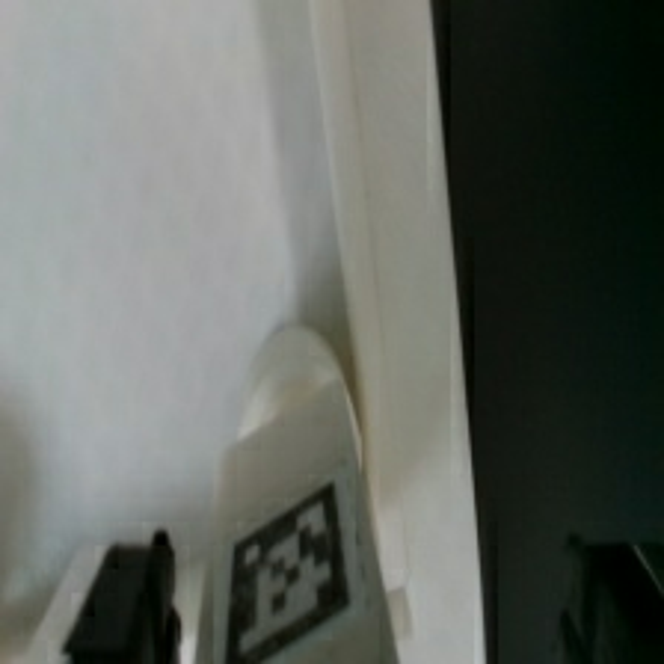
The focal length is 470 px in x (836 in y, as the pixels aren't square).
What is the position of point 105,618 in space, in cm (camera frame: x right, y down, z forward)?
(-3.4, 2.4, 6.9)

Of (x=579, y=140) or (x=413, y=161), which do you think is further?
(x=579, y=140)

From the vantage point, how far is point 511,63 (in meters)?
0.144

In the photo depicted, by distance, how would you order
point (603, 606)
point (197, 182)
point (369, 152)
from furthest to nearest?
1. point (197, 182)
2. point (369, 152)
3. point (603, 606)

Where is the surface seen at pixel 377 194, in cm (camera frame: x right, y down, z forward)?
(1.0, -1.8, 11.6)

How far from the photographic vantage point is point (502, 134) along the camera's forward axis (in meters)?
0.146

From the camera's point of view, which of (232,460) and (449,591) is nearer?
(232,460)

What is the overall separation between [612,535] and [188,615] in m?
0.145

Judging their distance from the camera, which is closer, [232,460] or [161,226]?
[232,460]

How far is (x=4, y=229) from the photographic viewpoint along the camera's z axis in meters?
0.132

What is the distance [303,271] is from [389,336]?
3.3 cm

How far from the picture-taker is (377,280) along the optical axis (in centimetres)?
11.8

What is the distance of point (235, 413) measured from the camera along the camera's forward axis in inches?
5.65

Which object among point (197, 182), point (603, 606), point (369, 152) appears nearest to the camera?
point (603, 606)

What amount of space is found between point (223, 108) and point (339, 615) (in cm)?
9.3

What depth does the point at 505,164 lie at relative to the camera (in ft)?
0.482

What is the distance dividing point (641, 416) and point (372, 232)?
111 mm

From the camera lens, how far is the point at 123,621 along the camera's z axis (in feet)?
0.227

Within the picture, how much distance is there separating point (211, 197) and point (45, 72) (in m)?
0.048

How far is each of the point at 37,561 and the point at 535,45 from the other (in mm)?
176

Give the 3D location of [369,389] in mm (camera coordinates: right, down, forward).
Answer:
(8, 9, 121)

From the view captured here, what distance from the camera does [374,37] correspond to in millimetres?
112

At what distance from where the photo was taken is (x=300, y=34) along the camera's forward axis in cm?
13.3
